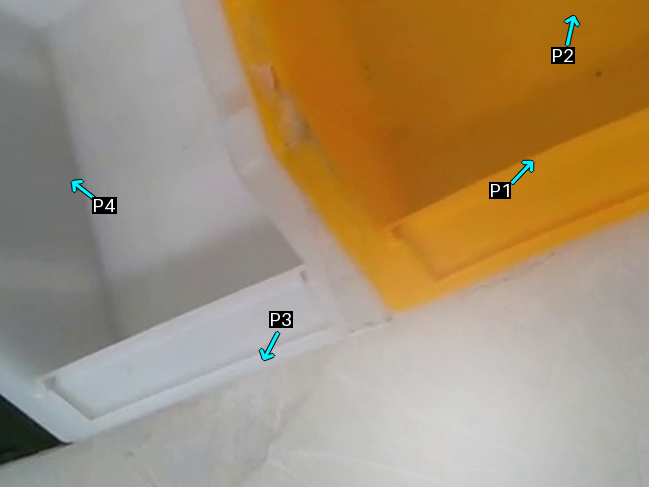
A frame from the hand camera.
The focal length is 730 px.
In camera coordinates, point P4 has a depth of 11.3 inches.
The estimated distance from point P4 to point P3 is 4.7 inches.
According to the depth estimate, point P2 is 8.7 inches from the camera.
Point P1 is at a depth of 6.5 inches.
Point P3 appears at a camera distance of 8.8 inches.
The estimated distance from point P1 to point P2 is 3.2 inches.
